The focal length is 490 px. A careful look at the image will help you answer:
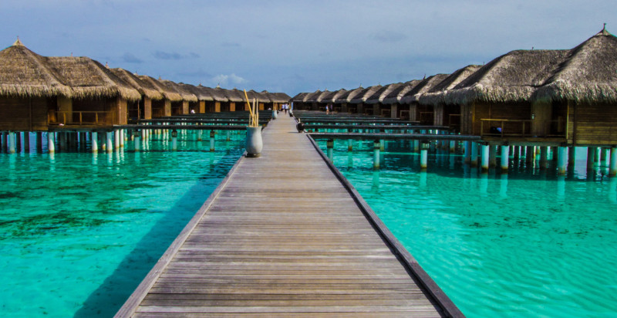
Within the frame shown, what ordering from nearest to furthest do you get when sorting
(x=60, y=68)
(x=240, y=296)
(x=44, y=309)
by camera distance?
(x=240, y=296) < (x=44, y=309) < (x=60, y=68)

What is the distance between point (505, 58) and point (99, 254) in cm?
1580

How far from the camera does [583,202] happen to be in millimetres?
12078

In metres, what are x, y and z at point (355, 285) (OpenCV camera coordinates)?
(0.41, 1.11, 4.25)

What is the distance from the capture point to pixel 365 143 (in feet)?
103

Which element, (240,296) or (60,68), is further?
(60,68)

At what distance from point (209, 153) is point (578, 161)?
54.7ft

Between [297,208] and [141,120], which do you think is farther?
[141,120]

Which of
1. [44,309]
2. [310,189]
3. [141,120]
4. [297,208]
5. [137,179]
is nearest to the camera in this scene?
[44,309]

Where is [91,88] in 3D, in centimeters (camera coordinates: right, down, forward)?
(-932, -303, 2084)

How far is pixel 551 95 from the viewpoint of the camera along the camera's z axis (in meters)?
15.2

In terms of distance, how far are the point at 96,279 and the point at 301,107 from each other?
228 feet

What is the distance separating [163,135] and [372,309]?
30.7m

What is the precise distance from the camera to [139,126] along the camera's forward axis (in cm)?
2130

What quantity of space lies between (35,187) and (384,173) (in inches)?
425

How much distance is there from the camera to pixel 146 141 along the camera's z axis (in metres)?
28.4

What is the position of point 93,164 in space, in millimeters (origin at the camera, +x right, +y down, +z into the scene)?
(-7996, 187, 18078)

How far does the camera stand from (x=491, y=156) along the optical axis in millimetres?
17688

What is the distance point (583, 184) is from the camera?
15.0 metres

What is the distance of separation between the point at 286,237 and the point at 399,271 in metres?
1.54

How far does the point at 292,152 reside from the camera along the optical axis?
13523 mm

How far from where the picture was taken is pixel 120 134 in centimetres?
2330

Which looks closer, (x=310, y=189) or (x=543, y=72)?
(x=310, y=189)
